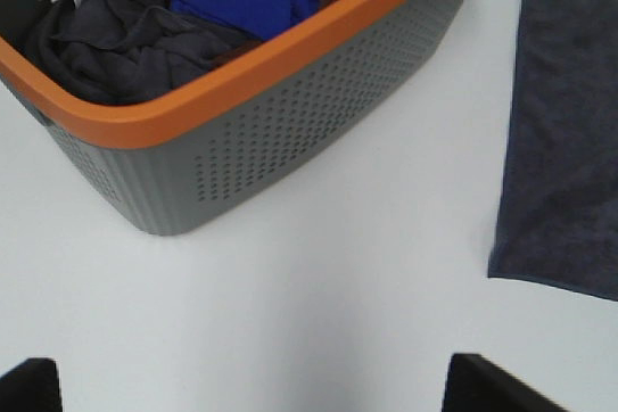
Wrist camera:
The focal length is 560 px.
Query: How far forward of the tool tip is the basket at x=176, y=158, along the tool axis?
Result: Something like 9 inches.
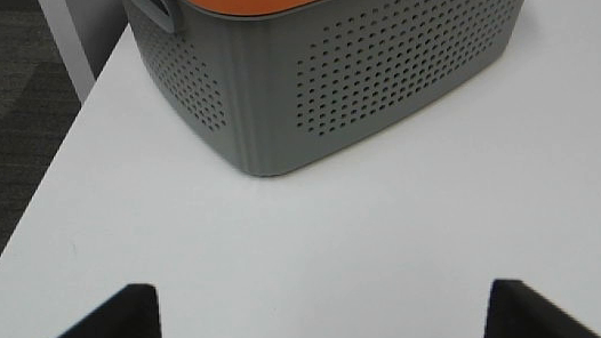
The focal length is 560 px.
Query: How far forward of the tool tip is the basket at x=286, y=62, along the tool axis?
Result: Something like 11 inches.
